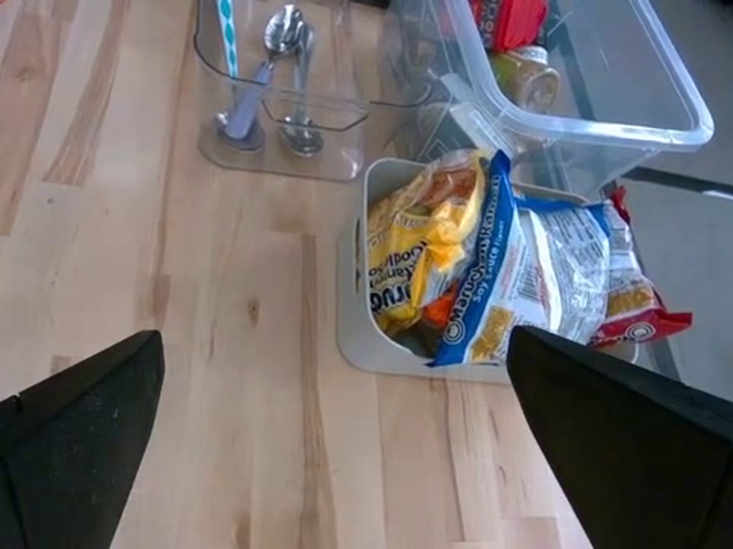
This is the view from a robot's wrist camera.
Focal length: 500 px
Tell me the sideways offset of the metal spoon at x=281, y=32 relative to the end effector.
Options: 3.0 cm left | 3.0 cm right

3.0 cm left

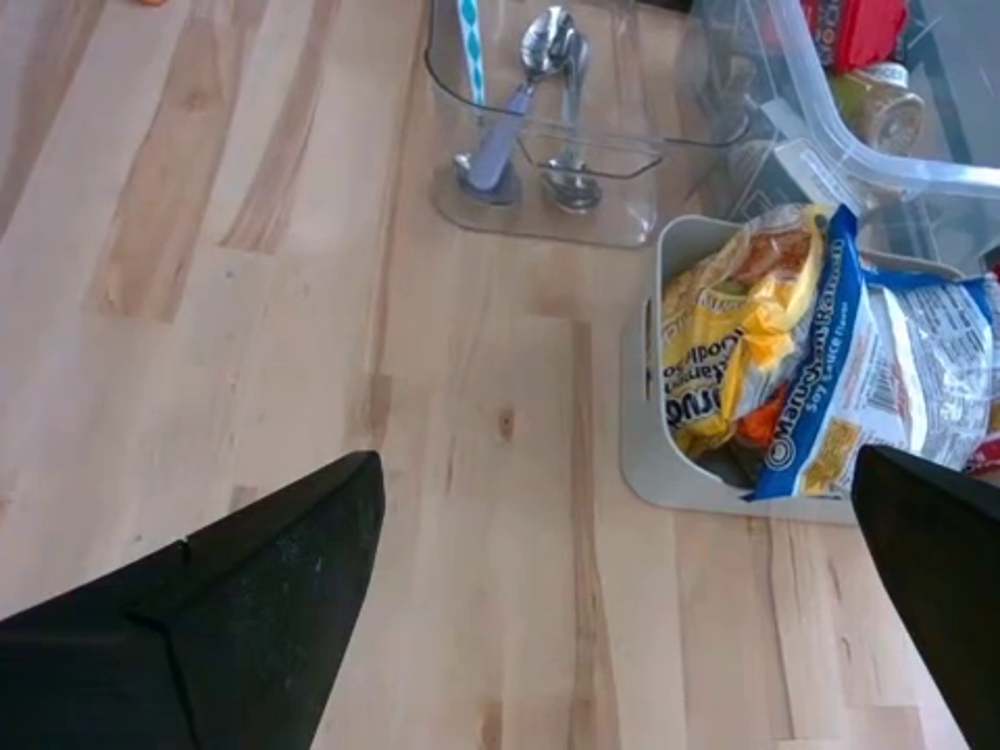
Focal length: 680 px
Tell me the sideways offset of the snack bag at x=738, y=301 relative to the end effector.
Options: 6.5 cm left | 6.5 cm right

6.5 cm right

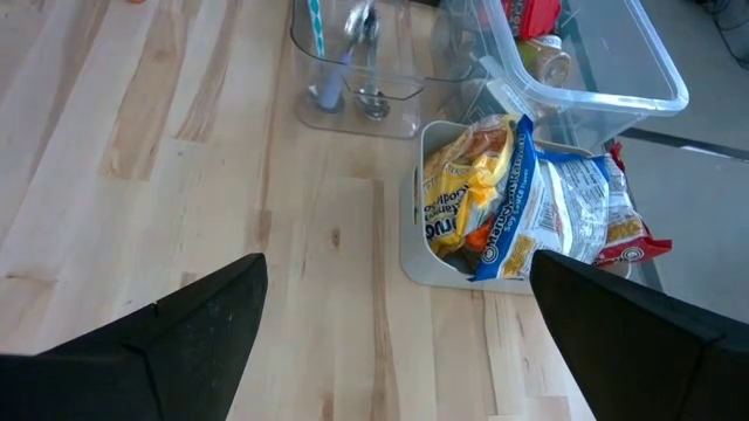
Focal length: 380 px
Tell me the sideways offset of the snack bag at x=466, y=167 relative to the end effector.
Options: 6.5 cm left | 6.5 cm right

6.5 cm right

